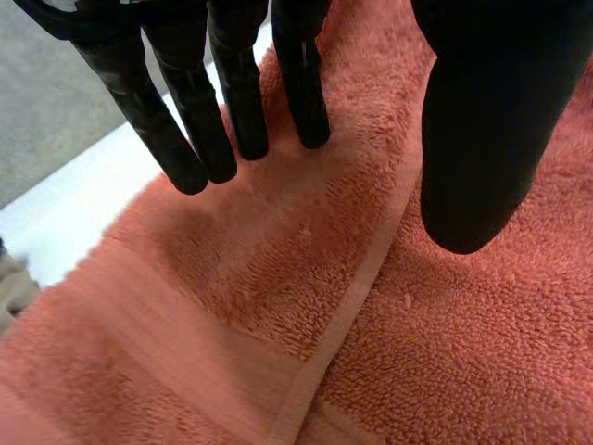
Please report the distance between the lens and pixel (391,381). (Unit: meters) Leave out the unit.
0.110
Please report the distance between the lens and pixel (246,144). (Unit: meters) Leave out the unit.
0.153
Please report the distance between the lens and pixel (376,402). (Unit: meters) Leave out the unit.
0.108
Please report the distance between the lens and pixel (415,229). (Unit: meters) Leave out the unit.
0.140
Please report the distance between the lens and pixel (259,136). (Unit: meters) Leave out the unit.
0.152
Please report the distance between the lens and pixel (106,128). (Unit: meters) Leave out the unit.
0.554
